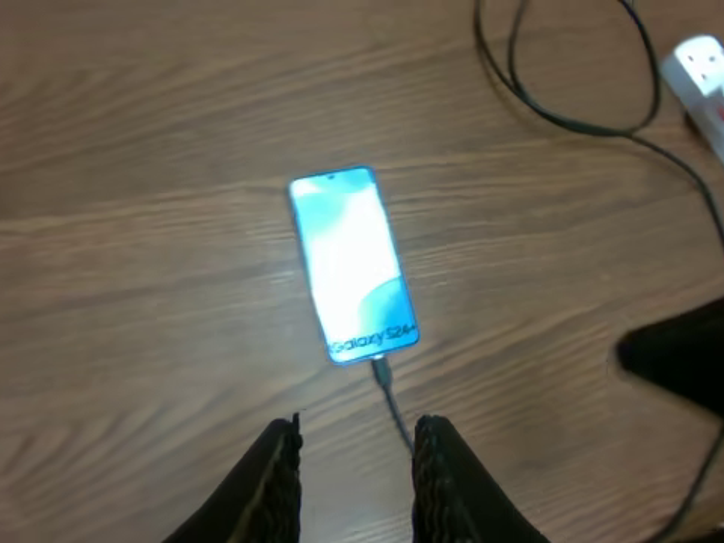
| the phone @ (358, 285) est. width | 7.6 centimeters |
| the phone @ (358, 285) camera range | 40.1 centimeters |
